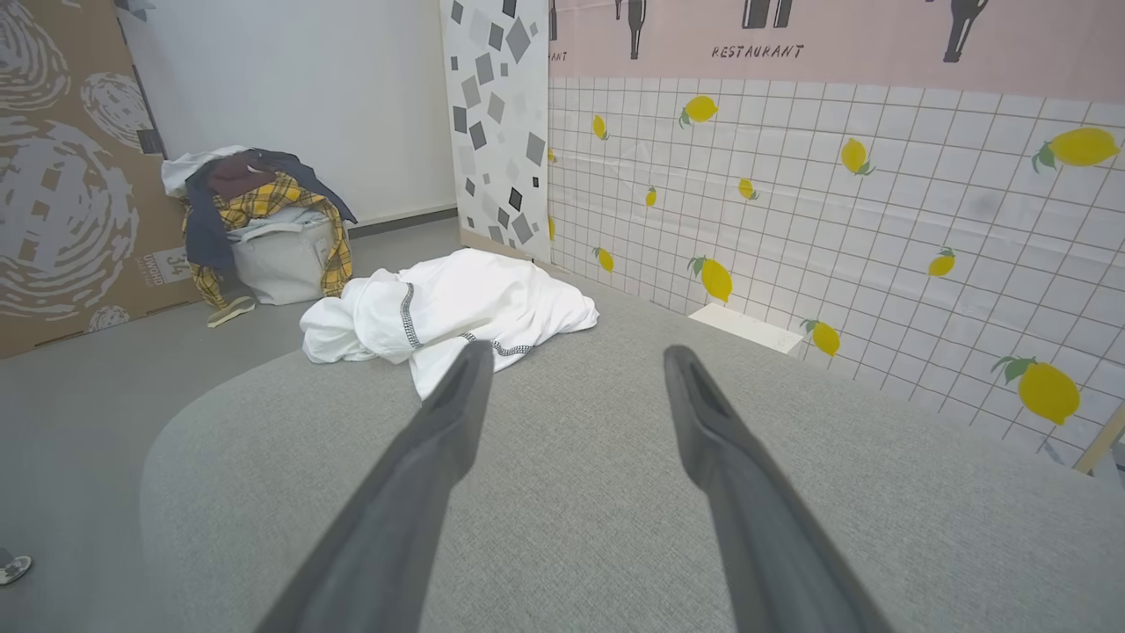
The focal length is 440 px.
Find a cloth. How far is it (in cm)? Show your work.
Pixel: (475, 295)
Opposite edges: (322, 362), (552, 278)
Span in pixels = √((552 - 322)² + (362 - 278)²) = 245 px
True span ≈ 25.3 cm
Depth = focal length · true span / span in pixels = 440 · 25.3 / 245 = 45.4 cm
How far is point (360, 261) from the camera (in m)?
1.662
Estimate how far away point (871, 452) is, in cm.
32.0
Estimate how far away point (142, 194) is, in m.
1.177
